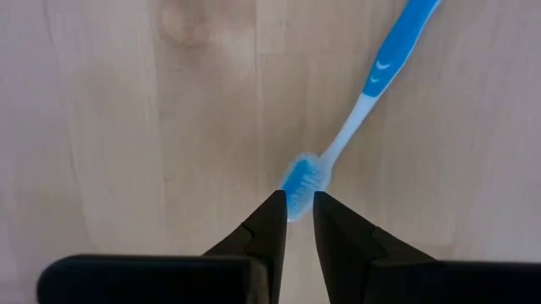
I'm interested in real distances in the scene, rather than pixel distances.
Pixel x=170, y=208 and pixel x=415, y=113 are 124 mm apart.
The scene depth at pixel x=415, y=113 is 117 mm.
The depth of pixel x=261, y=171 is 130 mm.
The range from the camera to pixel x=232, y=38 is 116 mm.
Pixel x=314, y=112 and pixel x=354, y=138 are 22 mm apart.
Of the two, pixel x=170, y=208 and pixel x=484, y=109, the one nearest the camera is pixel x=484, y=109.
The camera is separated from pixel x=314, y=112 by 121 mm.
